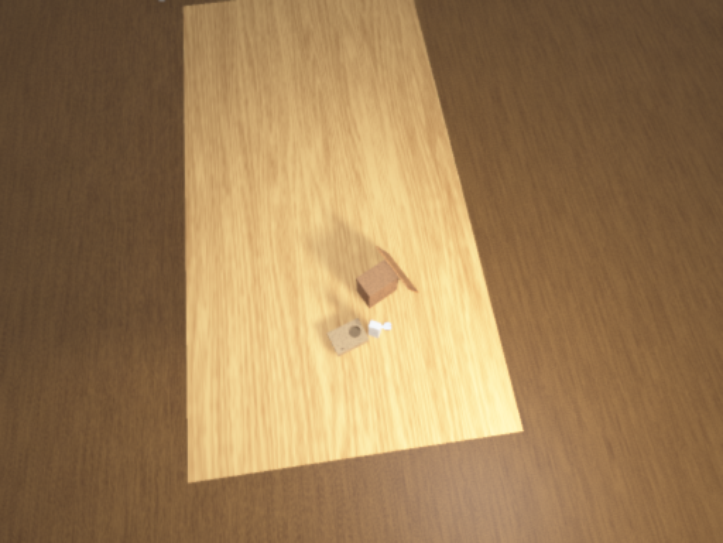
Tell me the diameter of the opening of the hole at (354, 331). 0.03 meters
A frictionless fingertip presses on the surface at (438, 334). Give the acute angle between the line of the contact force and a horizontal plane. 90 deg
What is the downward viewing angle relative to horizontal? 69 deg
